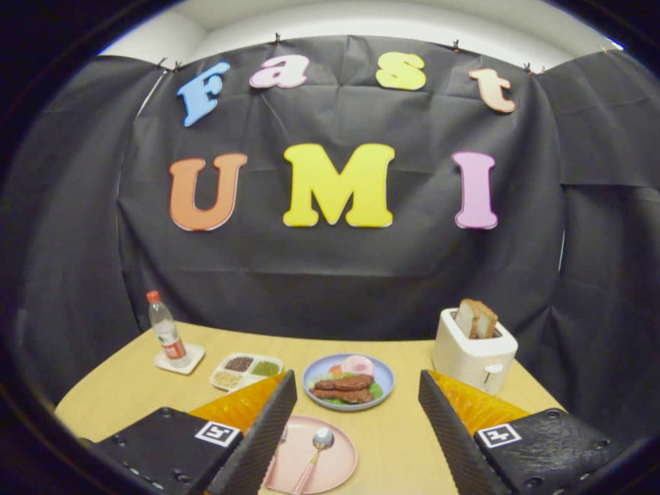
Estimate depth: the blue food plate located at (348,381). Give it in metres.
About 0.445 metres.
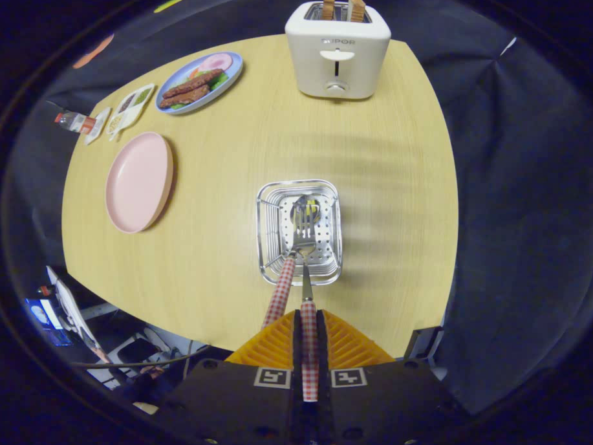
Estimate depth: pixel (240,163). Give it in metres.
About 0.301 metres.
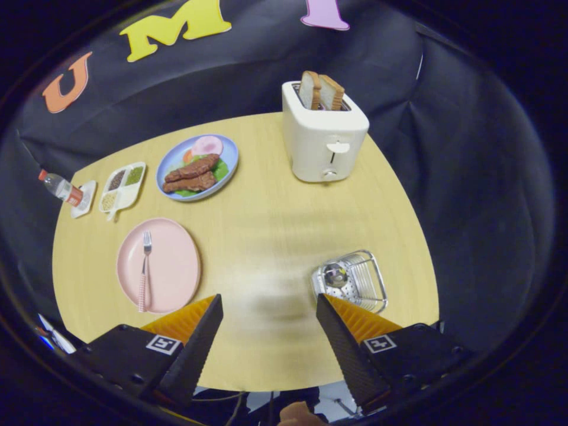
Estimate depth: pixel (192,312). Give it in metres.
About 0.102 metres.
